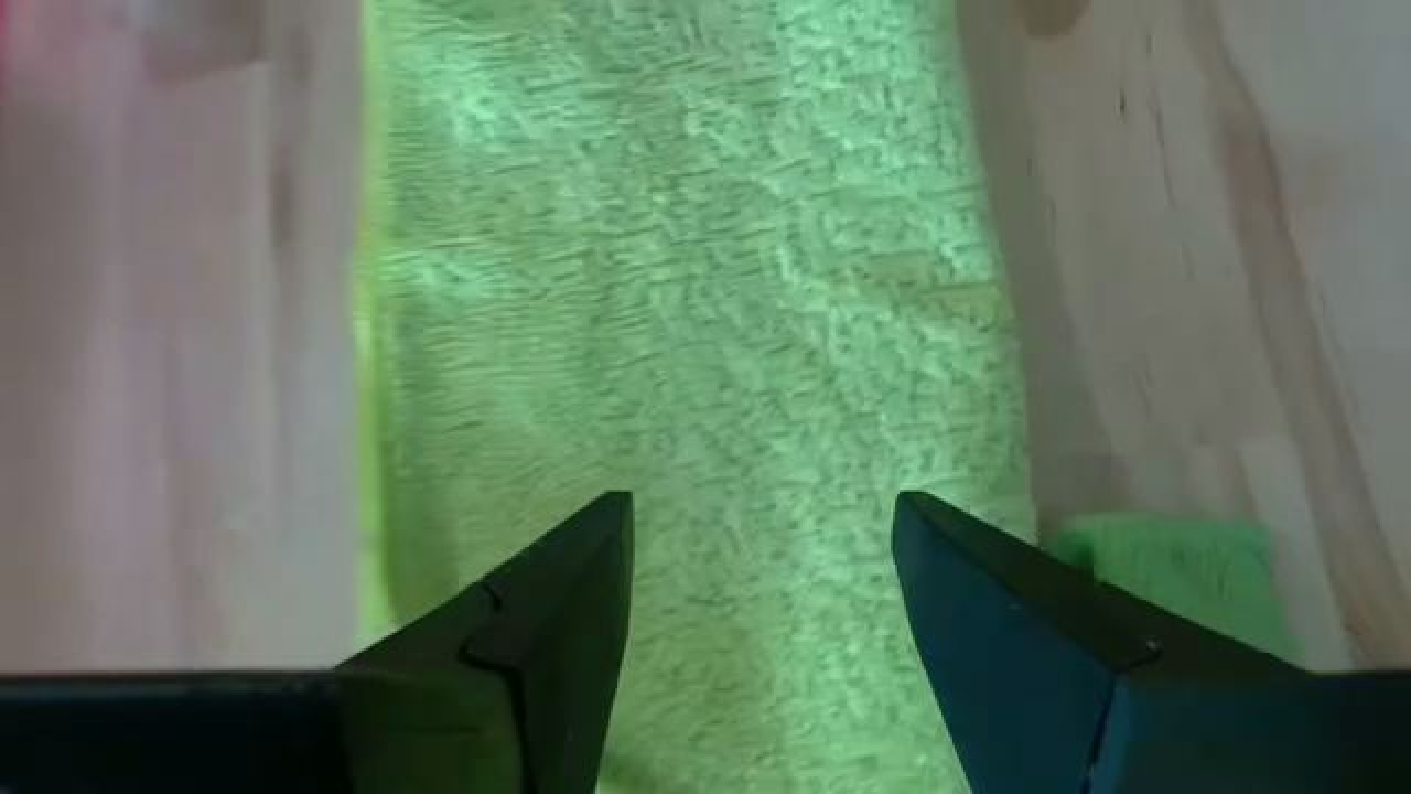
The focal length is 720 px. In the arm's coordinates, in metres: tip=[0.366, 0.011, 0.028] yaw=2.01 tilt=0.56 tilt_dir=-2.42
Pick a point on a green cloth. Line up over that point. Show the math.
Green cloth: at (684, 305)
Spot straight below the gripper: (793, 530)
Error right in the image ≈ -0.022 m
Error up in the image ≈ 0.048 m
Image right, in the arm's axes = (cos(yaw), sin(yaw)) = (cos(2.01), sin(2.01)) = (-0.425, 0.905)
Image up, in the arm's axes = (-sin(yaw), cos(yaw)) = (-0.905, -0.425)
Move = error right * image right + error up * image up = -0.022 * (-0.425, 0.905) + 0.048 * (-0.905, -0.425) = (-0.034, -0.040) m
Target = tip + move = (0.366, 0.011) + (-0.034, -0.040) = (0.332, -0.029) m
Length of the move = sqrt((-0.034)^2 + (-0.040)^2) = 0.052 m
Lined up already (within 0.02 m)? 0.052 >= 0.02, so no
